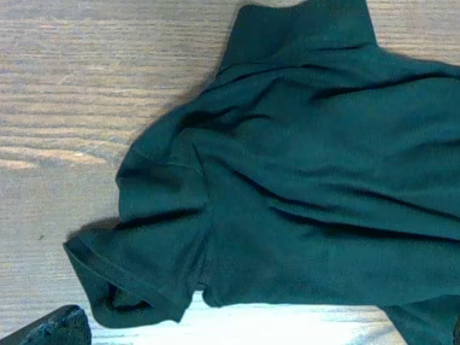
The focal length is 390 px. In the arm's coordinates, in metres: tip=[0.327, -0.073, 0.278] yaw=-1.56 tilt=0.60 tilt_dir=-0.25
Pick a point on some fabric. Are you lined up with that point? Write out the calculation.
Fabric: at (345, 183)
Going straight down, the gripper lands at: (221, 257)
Gap right in the image ≈ 0.120 m
Gap up in the image ≈ 0.071 m
Image right, in the arm's axes = (cos(yaw), sin(yaw)) = (cos(-1.56), sin(-1.56)) = (0.011, -1.000)
Image up, in the arm's axes = (-sin(yaw), cos(yaw)) = (1.000, 0.011)
Move = gap right × image right + gap up × image up = 0.120 × (0.011, -1.000) + 0.071 × (1.000, 0.011) = (0.072, -0.119) m
Target = tip + move = (0.327, -0.073) + (0.072, -0.119) = (0.399, -0.192) m
Length of the move = √(0.072² + (-0.119)²) = 0.139 m
Lined up (within 0.02 m)? 0.139 ≥ 0.02, so no
